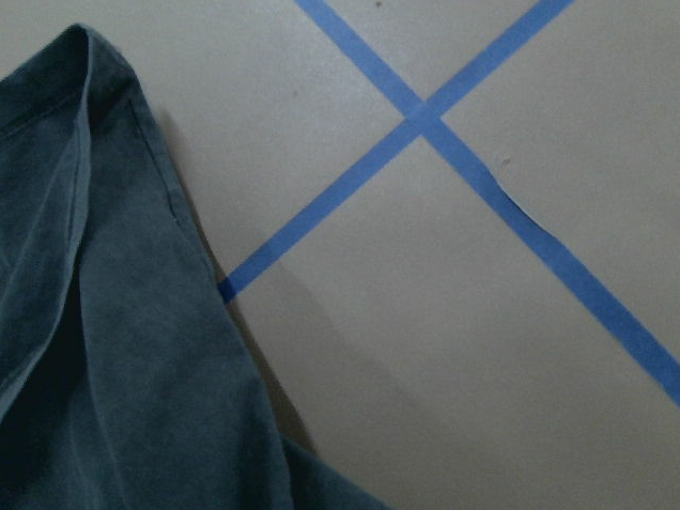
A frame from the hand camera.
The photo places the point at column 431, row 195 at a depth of 20.0 centimeters.
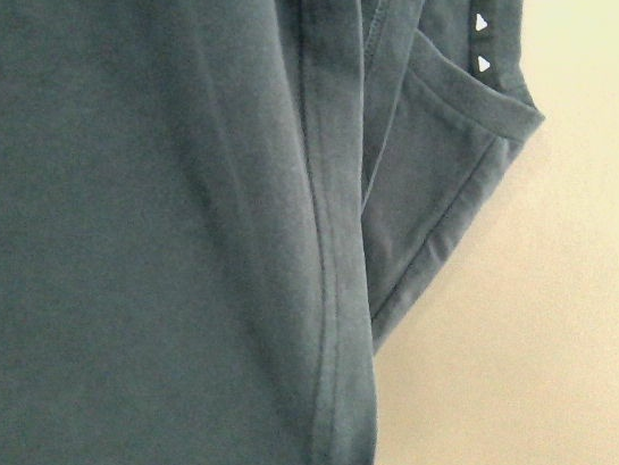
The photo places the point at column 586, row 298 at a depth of 24.8 centimeters.
